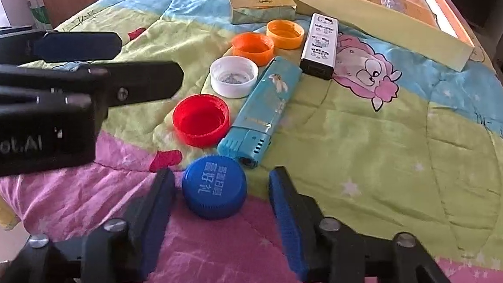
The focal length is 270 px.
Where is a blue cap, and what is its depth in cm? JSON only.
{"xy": [214, 187], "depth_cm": 11.2}
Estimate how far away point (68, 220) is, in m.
0.108
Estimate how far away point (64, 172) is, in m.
0.128
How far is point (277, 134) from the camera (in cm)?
14.7
